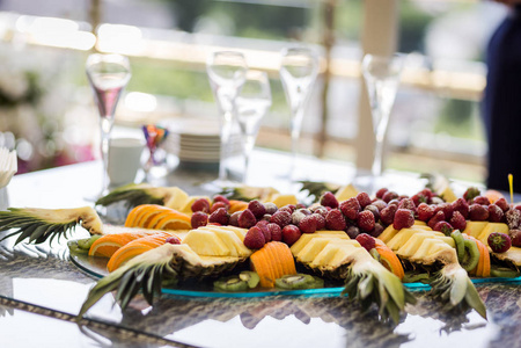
the kiwi slice located at (x=299, y=282) length estimate	5.3 centimeters
the stemmed glass located at (x=107, y=96) length estimate	19.9 centimeters
the orange slice located at (x=136, y=248) length estimate	7.8 centimeters
the pineapple leaf located at (x=134, y=278) width	4.9 centimeters
which nearer the orange slice located at (x=136, y=248) vs the white cup	The orange slice
true distance the stemmed glass located at (x=107, y=96) to the orange slice located at (x=136, y=248)	41.1 centimeters
the pineapple leaf located at (x=134, y=278) depth value	109.4 centimeters
